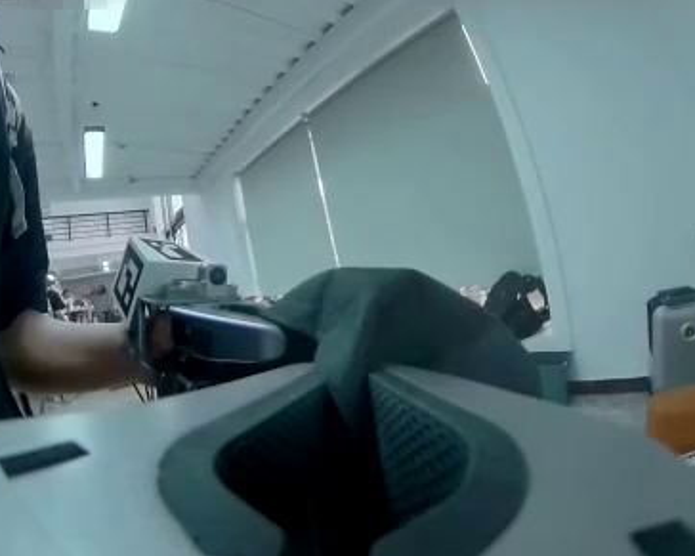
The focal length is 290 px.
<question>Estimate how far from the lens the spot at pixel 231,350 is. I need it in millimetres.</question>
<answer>194 mm or so.</answer>
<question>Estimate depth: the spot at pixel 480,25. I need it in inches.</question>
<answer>46.7 in.</answer>
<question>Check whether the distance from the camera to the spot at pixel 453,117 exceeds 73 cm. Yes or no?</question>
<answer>Yes.</answer>
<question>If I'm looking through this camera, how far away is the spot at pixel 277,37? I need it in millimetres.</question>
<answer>About 1755 mm from the camera.</answer>
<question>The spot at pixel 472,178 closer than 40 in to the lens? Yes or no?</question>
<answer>No.</answer>
